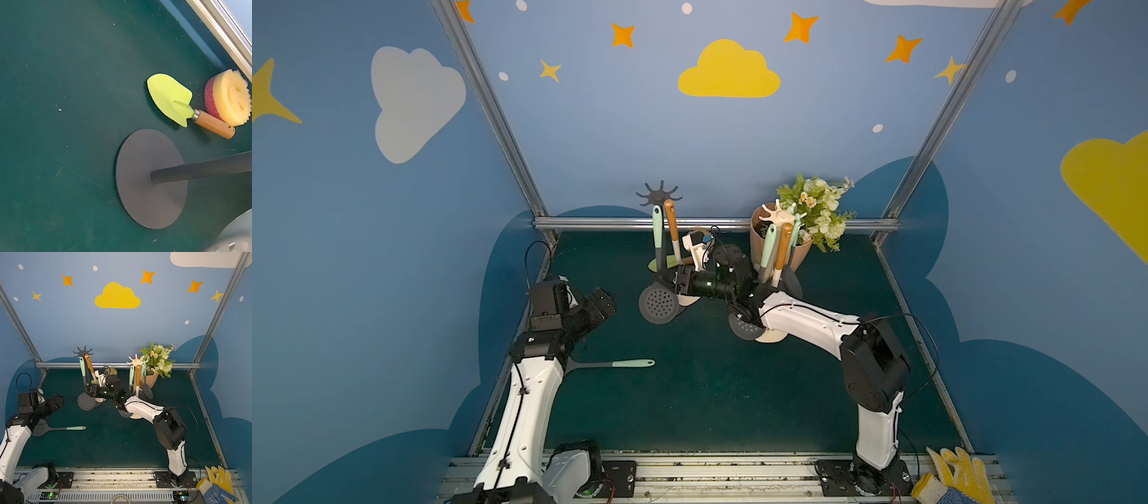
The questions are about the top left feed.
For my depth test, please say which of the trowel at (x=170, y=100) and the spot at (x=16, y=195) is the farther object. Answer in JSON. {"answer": "trowel at (x=170, y=100)"}
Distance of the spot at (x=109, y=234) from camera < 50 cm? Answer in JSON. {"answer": true}
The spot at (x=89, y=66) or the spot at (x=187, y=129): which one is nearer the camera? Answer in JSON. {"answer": "spot at (x=89, y=66)"}
